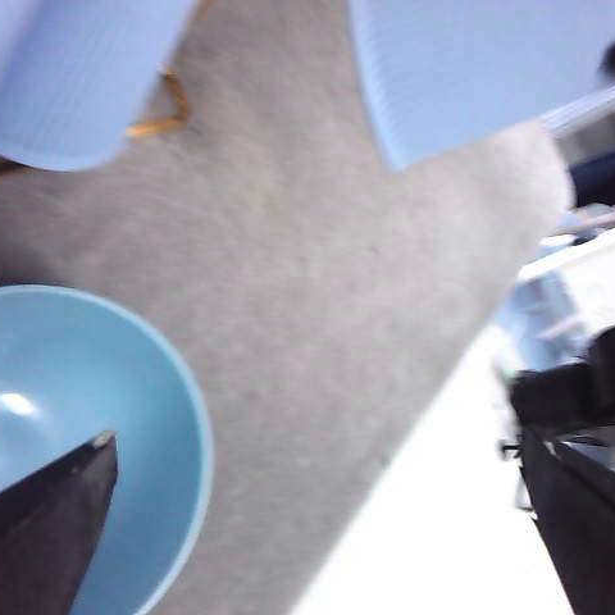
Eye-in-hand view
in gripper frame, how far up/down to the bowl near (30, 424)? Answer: 5.4 centimetres down
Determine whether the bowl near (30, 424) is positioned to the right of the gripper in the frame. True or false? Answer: False
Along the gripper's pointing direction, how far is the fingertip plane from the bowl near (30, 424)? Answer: ~9.7 centimetres
